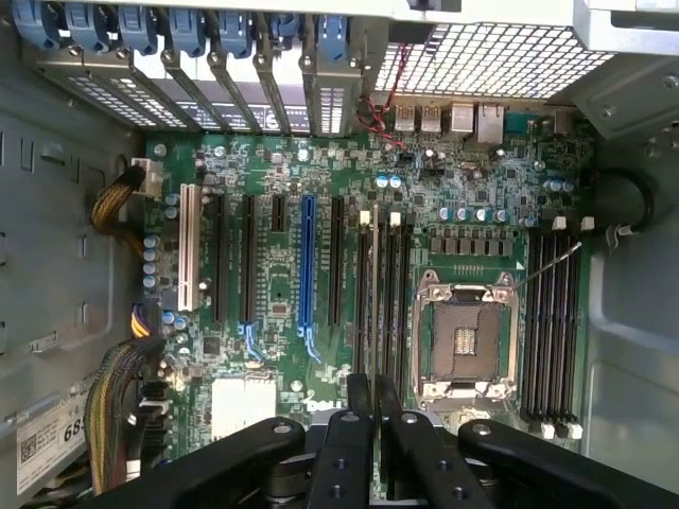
The distance between the camera and the CPU socket at pixel x=466, y=338 comes out to three hundred one millimetres.
The distance between the camera and the spot at x=178, y=452 comes out to three hundred millimetres.
The distance between the camera and the spot at x=101, y=73 comes out to one hundred eighty-nine millimetres.
The distance between the camera and the spot at x=591, y=235 comes out to two hundred ninety-nine millimetres.
The distance between the camera and the spot at x=571, y=111 comes out to two hundred seventy-eight millimetres.
The distance between the camera and the spot at x=610, y=77 comes out to two hundred fifteen millimetres.
